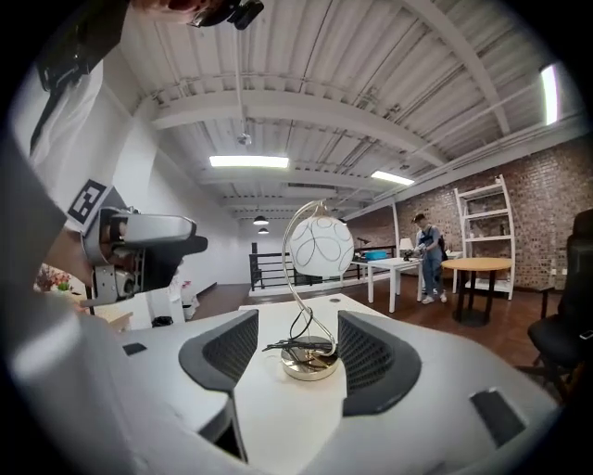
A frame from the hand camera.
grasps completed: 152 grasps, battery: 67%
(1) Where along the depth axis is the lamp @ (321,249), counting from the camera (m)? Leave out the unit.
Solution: 0.22
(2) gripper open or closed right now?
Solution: It's open, with the two jaws apart.
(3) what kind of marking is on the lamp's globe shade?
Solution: It has thin, dark curving lines looping over the white surface.
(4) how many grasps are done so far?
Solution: 152 grasps
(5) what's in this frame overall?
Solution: A wrist-style fisheye view of a gripper at a lamp with a white globe shade and curved metal stem, in a large room with a brick wall, tables, shelves and a person in the background.
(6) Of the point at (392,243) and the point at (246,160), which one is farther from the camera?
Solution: point at (392,243)
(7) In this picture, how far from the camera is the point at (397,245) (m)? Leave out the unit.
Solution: 3.96
